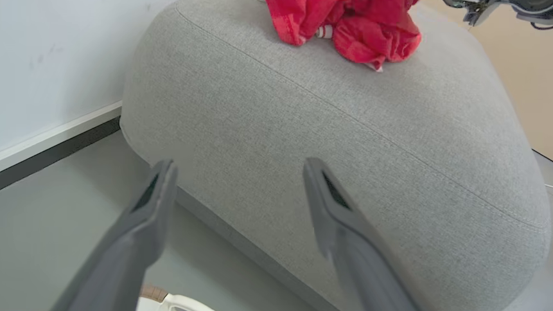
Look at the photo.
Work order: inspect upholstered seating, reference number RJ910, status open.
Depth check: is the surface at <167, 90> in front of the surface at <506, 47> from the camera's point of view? yes
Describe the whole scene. A large, rounded grey upholstered piece sits on a grey floor beside a pale wall, with crumpled red fabric on top. Two dark gripper fingers reach in from the bottom, and part of a white object shows at the lower edge. Some mechanical parts are visible in the top right corner.
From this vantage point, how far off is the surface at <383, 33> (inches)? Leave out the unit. 14.9
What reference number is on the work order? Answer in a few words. Reference number RJ910
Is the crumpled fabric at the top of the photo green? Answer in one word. Red
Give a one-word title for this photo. Indoors
